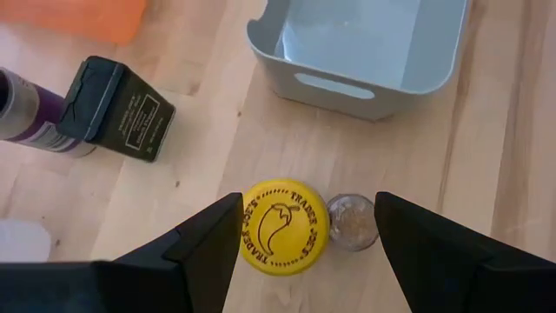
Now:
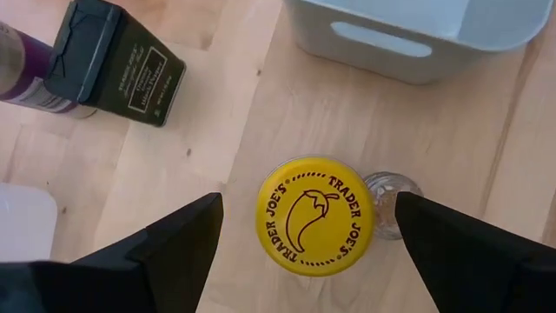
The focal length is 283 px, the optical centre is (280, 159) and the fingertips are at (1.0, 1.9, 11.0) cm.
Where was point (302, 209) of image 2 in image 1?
[270, 220]
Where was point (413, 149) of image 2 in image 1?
[373, 173]
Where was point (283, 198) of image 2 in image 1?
[255, 211]
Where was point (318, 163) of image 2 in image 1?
[283, 182]
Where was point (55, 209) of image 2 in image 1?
[49, 241]
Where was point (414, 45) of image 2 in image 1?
[360, 90]
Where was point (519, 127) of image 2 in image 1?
[459, 153]
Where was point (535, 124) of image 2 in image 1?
[471, 151]
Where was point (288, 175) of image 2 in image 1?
[259, 192]
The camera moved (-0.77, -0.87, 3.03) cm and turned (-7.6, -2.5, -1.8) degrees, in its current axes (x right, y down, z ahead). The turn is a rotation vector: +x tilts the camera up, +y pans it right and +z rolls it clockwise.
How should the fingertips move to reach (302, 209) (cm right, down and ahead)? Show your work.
In image 1: (270, 220)
Lens distortion: small
Without the rotation = (270, 220) rotated by (7.6, 2.5, 1.8) degrees = (281, 181)
Disparity in y = 181 - 209 = -28 px
Pixels from centre = 181 - 159 = 22 px
Depth = (focal length * move down - pixels from centre * move ahead) / disparity = (283 * (-0.87) - 22 * 3.03) / (-28) = (-246.21 - 66.66) / (-28) = -312.87 / (-28) = 11.2 cm
Right of the camera = (x - centre x) * depth / focal length = (302 - 280) * 11.2 / 283 = 0.9 cm
Down from the camera = (y - centre y) * depth / focal length = (209 - 159) * 11.2 / 283 = 2.0 cm
From the fingertips = (right, down, depth) - fingertips = (0.9, 2.0, 11.2) - (1.0, 1.9, 11.0) = (-0.1, 0.1, 0.2) cm
Is that point where the fingertips would close? yes
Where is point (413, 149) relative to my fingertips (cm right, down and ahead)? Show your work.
In image 1: (373, 173)
Lens distortion: small
Without the rotation = (373, 173) rotated by (7.6, 2.5, 1.8) degrees = (387, 138)
Disparity in x = 387 - 413 = -26 px
Pixels from centre = 387 - 280 = 107 px
Depth = (focal length * move right - pixels from centre * move ahead) / disparity = (283 * (-0.77) - 107 * 3.03) / (-26) = (-217.91 - 324.21) / (-26) = -542.12 / (-26) = 20.9 cm
Right of the camera = (x - centre x) * depth / focal length = (413 - 280) * 20.9 / 283 = 9.8 cm
Down from the camera = (y - centre y) * depth / focal length = (149 - 159) * 20.9 / 283 = -0.7 cm
From the fingertips = (right, down, depth) - fingertips = (9.8, -0.7, 20.9) - (1.0, 1.9, 11.0) = (8.8, -2.6, 9.9) cm
Is that point where the fingertips would close? no
